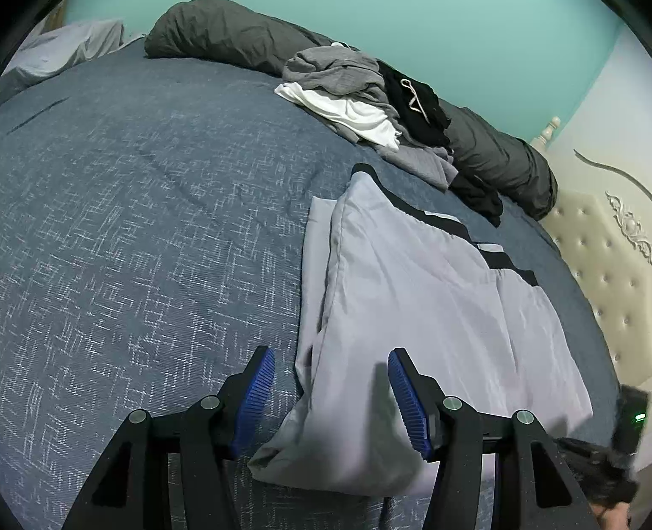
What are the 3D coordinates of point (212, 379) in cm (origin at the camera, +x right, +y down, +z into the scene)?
(-6.8, 6.6, 13.2)

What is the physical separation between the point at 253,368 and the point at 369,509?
0.425 feet

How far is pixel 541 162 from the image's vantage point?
718 millimetres

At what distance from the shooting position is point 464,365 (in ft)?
0.58

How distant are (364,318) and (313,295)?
0.04m

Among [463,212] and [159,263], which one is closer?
[159,263]

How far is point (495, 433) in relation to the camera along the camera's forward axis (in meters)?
0.06

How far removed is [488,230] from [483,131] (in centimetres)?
49.1

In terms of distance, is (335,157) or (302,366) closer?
(302,366)

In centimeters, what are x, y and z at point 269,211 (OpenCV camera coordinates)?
(-5.3, -5.1, 23.9)

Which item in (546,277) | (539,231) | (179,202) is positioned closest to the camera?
(179,202)

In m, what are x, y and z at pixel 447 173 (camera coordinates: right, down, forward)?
(0.282, -0.219, 0.540)

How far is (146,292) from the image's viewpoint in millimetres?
144

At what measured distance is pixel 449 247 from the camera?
0.930 feet

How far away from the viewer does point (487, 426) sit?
0.06 metres

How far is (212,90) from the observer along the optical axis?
0.38m

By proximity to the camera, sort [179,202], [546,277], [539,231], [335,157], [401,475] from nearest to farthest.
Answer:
[401,475] < [179,202] < [335,157] < [546,277] < [539,231]

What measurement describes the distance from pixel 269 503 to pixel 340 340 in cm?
11.0

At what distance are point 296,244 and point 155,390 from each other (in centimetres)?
16.3

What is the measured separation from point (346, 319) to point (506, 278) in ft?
0.98

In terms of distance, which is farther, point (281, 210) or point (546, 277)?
point (546, 277)

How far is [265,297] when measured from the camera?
0.605 feet

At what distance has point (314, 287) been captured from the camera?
0.629ft
